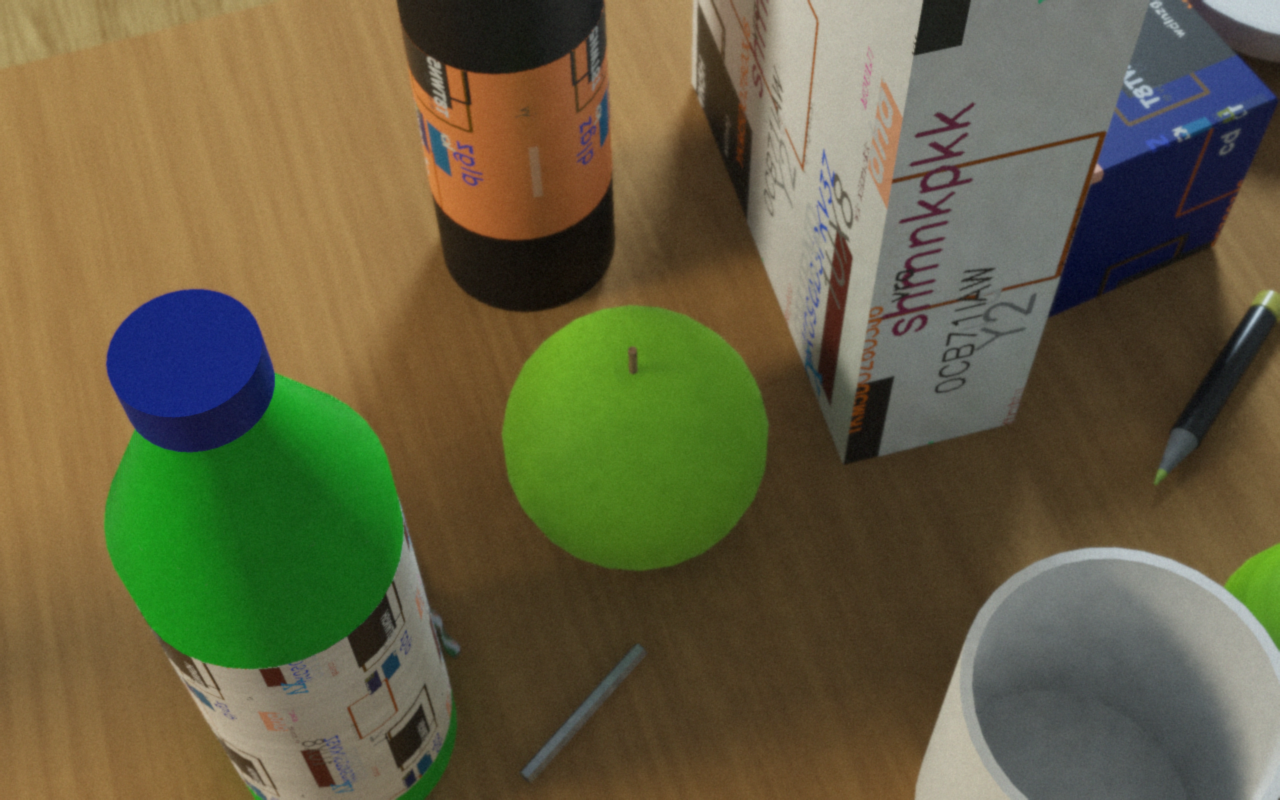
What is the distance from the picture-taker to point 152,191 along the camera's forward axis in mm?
604

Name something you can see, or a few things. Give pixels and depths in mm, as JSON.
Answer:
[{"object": "bottle", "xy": [273, 561], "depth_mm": 355}]

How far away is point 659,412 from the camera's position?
468 mm

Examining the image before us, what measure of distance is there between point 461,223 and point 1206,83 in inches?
9.29

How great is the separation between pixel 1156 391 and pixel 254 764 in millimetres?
306

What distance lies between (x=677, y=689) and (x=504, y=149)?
0.548 ft

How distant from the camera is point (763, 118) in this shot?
0.533 m

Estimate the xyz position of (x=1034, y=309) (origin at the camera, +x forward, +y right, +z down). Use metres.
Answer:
(0.491, 0.114, -0.026)

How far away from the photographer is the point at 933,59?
38.6cm

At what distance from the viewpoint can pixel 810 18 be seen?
456 millimetres

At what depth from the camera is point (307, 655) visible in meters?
0.379

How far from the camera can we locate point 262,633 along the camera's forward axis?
1.194 feet

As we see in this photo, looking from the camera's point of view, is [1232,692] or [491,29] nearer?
[1232,692]

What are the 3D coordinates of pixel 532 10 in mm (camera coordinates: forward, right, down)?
(458, -29, -105)

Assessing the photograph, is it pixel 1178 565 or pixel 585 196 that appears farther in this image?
pixel 585 196

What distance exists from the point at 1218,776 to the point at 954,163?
177mm

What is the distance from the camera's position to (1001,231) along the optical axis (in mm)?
452

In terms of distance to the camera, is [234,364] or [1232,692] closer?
[234,364]
